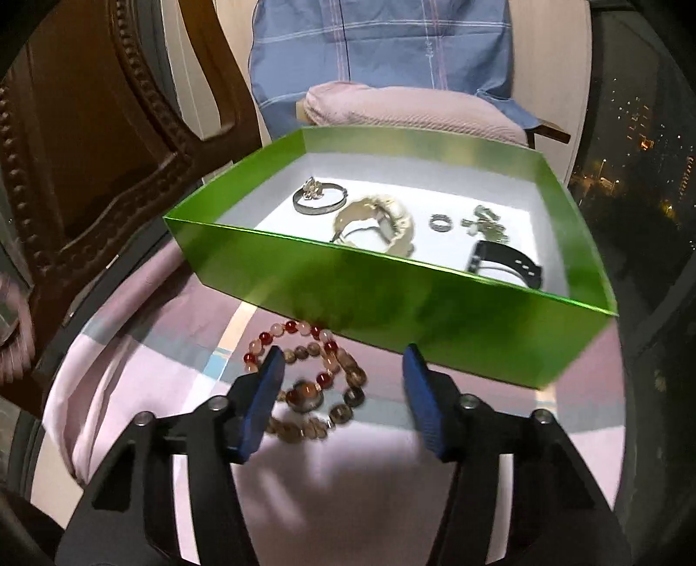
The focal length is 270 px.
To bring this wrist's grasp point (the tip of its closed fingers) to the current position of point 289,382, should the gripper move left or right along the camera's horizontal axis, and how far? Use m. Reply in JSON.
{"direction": "left", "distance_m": 0.033}

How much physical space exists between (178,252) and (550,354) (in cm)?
27.2

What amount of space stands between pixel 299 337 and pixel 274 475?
0.088 meters

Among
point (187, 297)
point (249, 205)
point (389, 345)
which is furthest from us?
point (249, 205)

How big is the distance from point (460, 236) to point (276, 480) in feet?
0.740

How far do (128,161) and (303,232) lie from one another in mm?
183

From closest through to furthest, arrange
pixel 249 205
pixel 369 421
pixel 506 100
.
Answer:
pixel 369 421, pixel 249 205, pixel 506 100

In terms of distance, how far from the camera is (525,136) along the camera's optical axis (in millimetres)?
290

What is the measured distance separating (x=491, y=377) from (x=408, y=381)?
59mm

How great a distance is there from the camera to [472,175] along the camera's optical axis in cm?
23.4

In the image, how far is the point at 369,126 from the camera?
0.820 ft

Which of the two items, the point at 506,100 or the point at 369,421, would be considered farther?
the point at 506,100

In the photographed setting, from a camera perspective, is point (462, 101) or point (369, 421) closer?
point (369, 421)

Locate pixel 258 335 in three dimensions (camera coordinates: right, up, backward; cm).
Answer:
(-5.8, -3.5, -17.2)

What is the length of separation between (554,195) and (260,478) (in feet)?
0.885

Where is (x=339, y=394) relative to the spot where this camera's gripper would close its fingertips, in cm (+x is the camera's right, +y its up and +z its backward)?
(-0.4, -2.5, -1.0)

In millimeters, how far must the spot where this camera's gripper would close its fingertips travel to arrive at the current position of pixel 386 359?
33

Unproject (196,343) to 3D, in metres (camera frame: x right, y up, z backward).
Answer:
(-0.107, -0.044, -0.170)

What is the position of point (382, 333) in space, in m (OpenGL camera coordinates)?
(0.020, -0.027, -0.141)

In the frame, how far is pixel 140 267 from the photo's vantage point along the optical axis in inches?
7.24

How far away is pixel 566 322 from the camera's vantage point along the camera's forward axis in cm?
7.9

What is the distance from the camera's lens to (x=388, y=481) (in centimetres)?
10.2

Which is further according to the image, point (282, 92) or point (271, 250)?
point (282, 92)

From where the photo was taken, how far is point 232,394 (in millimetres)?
82

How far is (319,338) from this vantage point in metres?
0.162

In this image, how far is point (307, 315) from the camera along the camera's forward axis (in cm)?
16.3

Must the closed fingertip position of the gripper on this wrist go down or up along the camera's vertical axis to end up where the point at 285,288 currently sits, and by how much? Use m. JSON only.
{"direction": "up", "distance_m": 0.033}
